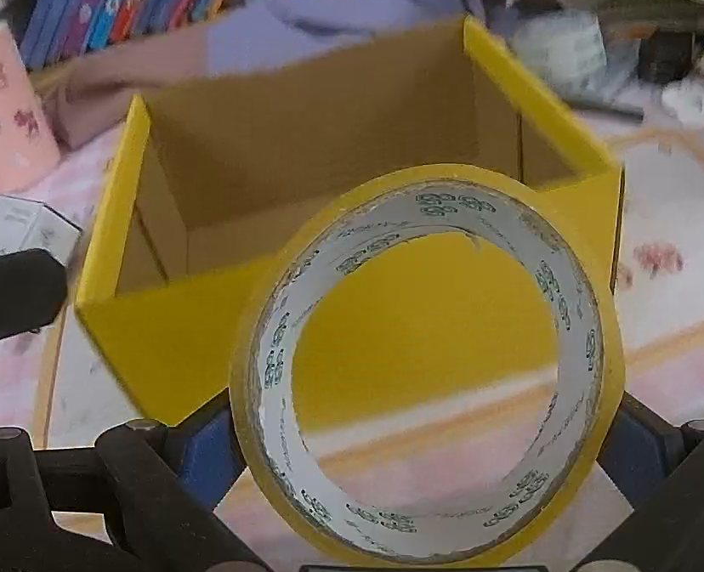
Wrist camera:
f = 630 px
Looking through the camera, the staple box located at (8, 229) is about 14.8 centimetres away.
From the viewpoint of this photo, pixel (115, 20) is 73.6 centimetres away.
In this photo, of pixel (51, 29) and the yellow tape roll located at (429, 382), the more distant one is pixel (51, 29).
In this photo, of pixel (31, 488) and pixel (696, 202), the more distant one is pixel (696, 202).
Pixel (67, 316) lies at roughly 42.8 centimetres from the camera.
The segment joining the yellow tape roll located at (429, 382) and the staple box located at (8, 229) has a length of 21.6 centimetres.
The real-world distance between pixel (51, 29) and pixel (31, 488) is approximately 82.7 centimetres.
